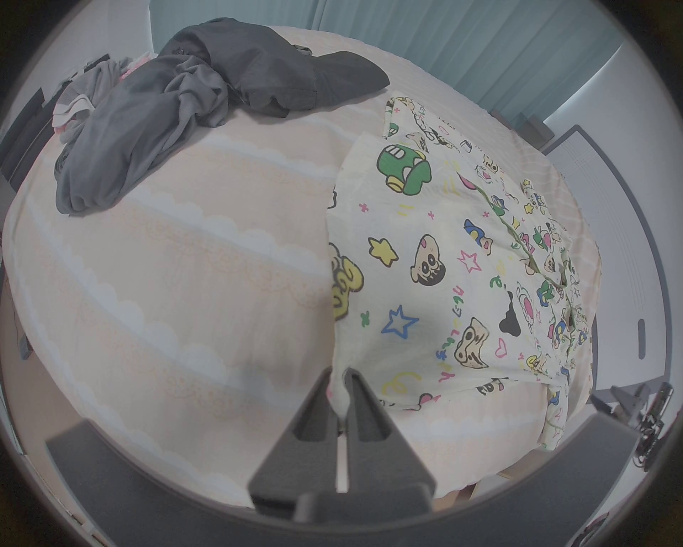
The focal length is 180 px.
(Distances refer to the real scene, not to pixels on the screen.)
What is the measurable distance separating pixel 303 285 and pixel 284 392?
0.205ft

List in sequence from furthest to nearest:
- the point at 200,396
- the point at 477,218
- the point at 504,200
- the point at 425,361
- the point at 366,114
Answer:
the point at 504,200
the point at 366,114
the point at 477,218
the point at 425,361
the point at 200,396

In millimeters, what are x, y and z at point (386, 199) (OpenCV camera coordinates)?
(33, -54, 128)

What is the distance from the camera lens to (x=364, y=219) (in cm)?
12.1

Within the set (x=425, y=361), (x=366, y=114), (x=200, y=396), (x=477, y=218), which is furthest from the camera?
(x=366, y=114)

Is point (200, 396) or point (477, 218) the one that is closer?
point (200, 396)

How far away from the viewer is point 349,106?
197 mm

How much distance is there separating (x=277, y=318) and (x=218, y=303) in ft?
0.116

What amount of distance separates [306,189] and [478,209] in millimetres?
167

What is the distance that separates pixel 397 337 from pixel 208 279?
4.65 inches

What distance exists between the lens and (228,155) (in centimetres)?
12.6

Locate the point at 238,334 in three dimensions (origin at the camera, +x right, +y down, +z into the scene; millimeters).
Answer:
(-56, 34, 91)

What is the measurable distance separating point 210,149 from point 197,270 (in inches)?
4.57

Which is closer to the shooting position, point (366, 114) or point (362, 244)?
point (362, 244)

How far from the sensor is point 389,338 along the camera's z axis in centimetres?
10.4

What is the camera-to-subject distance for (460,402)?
0.110 m

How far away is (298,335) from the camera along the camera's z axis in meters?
0.100

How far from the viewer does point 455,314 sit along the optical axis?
0.120m

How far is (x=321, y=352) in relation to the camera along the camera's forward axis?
10.0 centimetres

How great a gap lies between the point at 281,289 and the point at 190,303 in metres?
0.055

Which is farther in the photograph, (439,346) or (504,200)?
(504,200)

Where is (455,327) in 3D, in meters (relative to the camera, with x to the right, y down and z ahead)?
(0.083, 0.039, 0.118)

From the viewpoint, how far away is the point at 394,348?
10.4 centimetres
